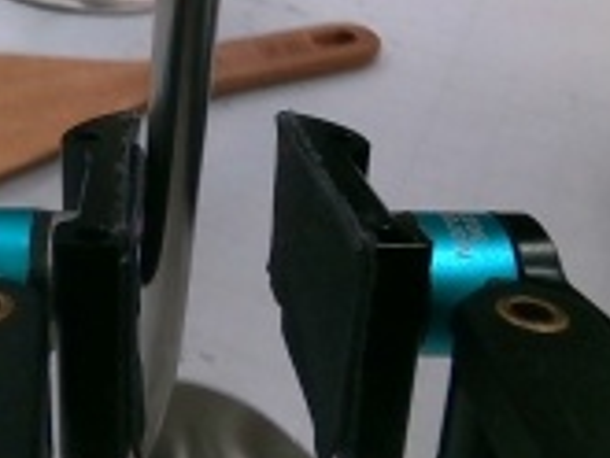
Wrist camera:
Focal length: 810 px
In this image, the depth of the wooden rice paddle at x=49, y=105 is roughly 27.7 centimetres.
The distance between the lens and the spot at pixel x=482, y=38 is 37.1 centimetres.
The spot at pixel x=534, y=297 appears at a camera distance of 7.9 centimetres.
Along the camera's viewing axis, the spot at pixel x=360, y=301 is 8.2 centimetres out.
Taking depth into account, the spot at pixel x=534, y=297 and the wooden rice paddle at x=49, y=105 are 23.2 centimetres apart.
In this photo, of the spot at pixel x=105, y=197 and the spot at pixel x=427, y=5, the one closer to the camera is the spot at pixel x=105, y=197.
